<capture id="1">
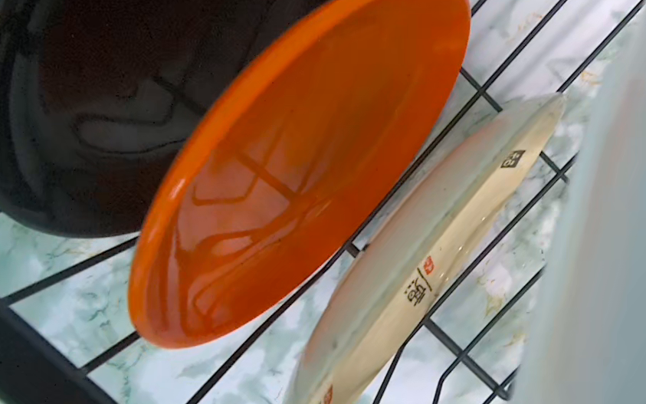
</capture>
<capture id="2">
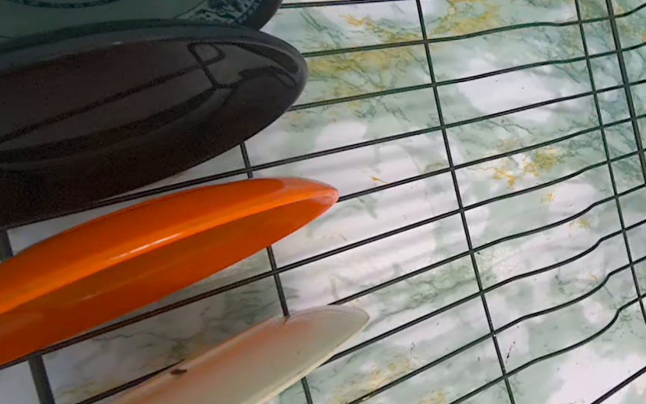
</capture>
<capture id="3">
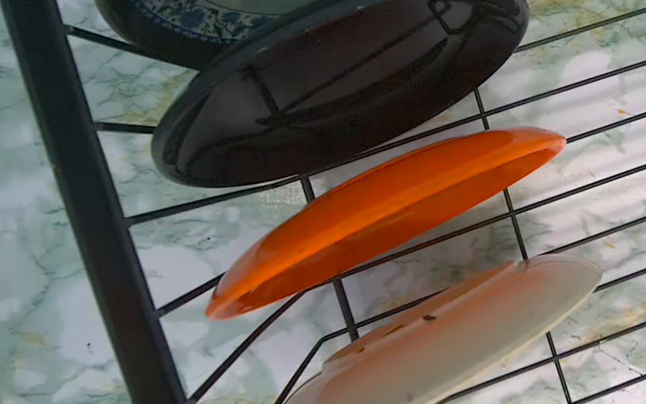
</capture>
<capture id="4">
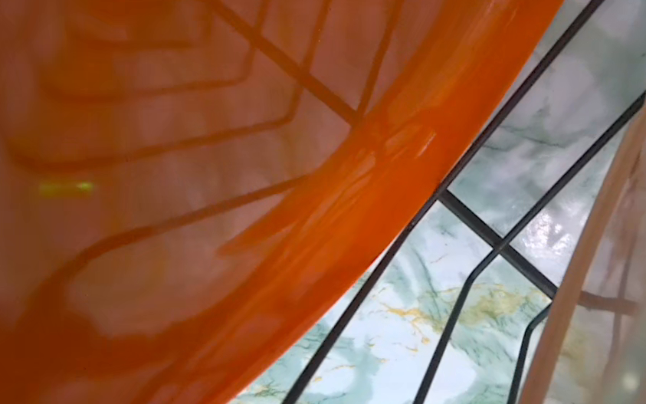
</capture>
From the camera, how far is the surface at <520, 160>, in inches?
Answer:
~6.6 inches
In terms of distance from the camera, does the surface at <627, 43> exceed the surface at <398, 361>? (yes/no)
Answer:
No
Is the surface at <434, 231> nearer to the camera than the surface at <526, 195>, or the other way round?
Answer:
The surface at <526, 195>
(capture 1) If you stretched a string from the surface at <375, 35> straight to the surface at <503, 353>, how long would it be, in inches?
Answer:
~7.3 inches
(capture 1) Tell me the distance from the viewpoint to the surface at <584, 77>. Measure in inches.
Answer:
~8.9 inches
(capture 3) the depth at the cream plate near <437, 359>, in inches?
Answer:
~6.5 inches
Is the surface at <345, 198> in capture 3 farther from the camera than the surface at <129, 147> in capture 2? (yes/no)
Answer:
No
